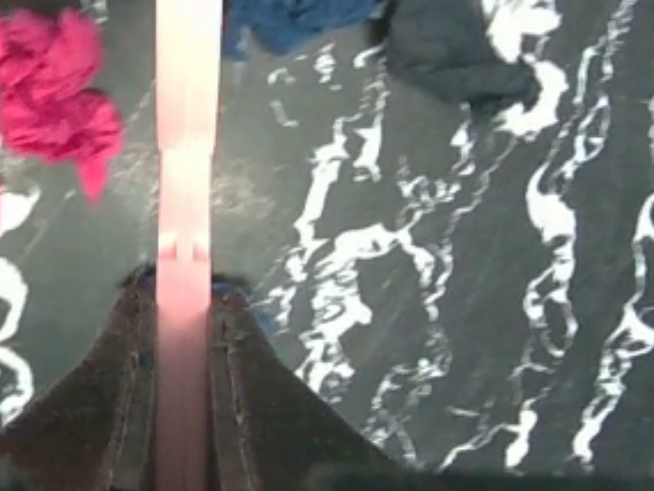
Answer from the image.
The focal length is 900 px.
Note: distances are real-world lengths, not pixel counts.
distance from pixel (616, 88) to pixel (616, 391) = 14.3 centimeters
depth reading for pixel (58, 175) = 31.3 centimeters
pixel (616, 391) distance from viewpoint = 43.2 centimeters
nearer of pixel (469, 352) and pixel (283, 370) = Pixel (283, 370)
